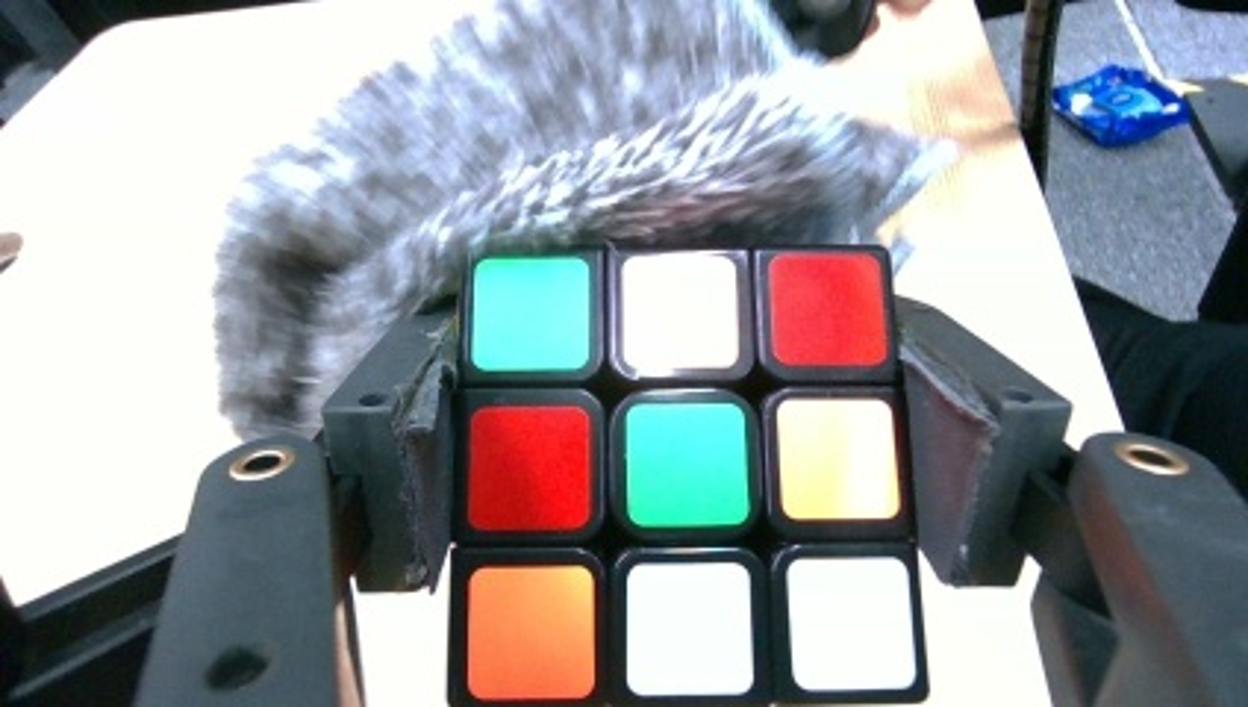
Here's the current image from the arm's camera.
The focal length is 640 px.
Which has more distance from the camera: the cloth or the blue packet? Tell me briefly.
It's the blue packet.
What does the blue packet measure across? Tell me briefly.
roughly 18.6 cm
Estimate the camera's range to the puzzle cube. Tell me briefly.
Approximately 8.5 cm.
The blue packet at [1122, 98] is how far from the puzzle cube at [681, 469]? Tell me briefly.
Approximately 151.4 cm.
